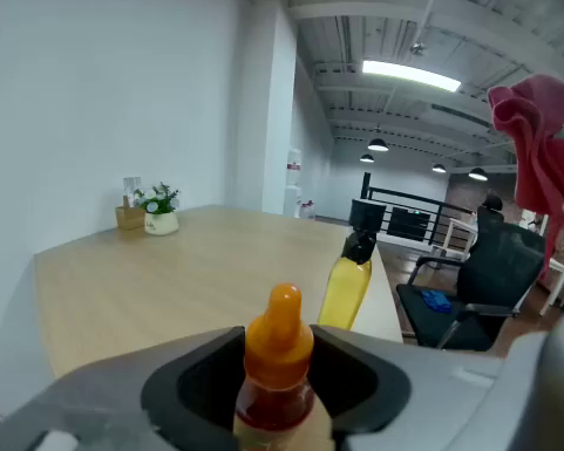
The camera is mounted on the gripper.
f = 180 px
(1) Estimate the distance between the camera and the spot at pixel (x=124, y=329).
Solution: 185 millimeters
(2) Work out how far the yellow bottle near (x=345, y=284) is from the camera's viewpoint.
Solution: 178 millimeters
(3) Is the spot at pixel (x=247, y=230) nearer the camera than the spot at pixel (x=403, y=165) is? Yes or no?
Solution: yes
(4) Tell me how far into the scene the spot at pixel (x=357, y=152) sits, measured from the camera.
Solution: 4834 millimeters
(5) From this vantage point, how far off is the spot at pixel (x=210, y=207)?
Solution: 1032 millimeters
